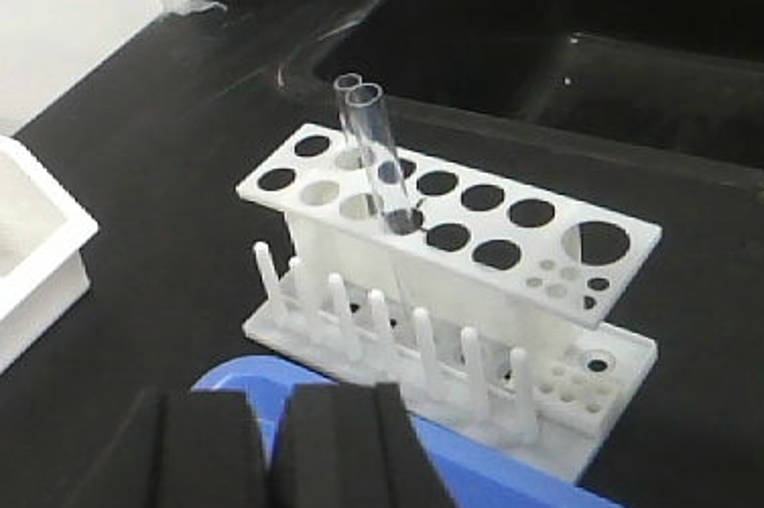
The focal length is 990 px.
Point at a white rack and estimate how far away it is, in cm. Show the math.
Location: (478, 309)
Edge pixels: (294, 250), (650, 364)
Size in pixels = sqrt((650 - 294)^2 + (364 - 250)^2) = 374 px
True size: about 20.2 cm
Depth = focal length * true size / size in pixels = 990 * 20.2 / 374 = 53.5 cm
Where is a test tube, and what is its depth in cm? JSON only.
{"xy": [364, 112], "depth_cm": 48.8}
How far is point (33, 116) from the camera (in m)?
0.89
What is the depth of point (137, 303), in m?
0.67
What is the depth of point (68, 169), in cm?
81.8
